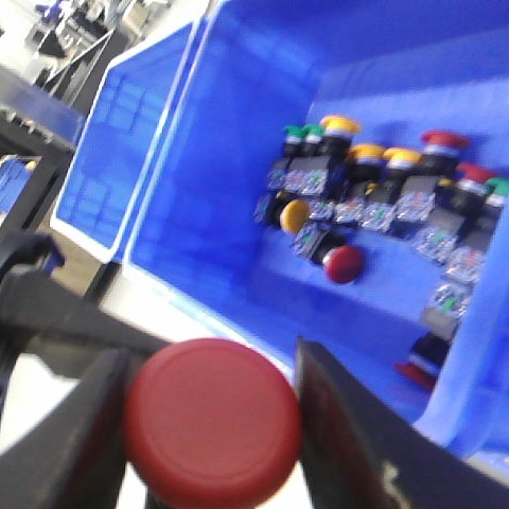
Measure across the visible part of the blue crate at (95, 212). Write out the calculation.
Physical span ≈ 32.8 cm
Edge pixels: (83, 247), (157, 42)
Span in pixels = √((157 − 83)² + (247 − 42)²) = 218 px
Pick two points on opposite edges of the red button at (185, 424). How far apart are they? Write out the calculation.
Physical span ≈ 3.2 cm
Edge pixels: (124, 424), (299, 424)
Span in pixels = 299 − 124 = 175 px
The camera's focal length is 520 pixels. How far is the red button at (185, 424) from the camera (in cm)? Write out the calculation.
Depth = focal length × physical span / span in pixels = 520 × 3.2 / 175 = 9.5 cm
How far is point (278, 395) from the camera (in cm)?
10.0
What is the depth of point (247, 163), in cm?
62.0
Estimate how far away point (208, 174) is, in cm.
59.9
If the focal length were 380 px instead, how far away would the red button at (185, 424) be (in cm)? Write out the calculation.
Depth = focal length × physical span / span in pixels = 380 × 3.2 / 175 = 6.9 cm
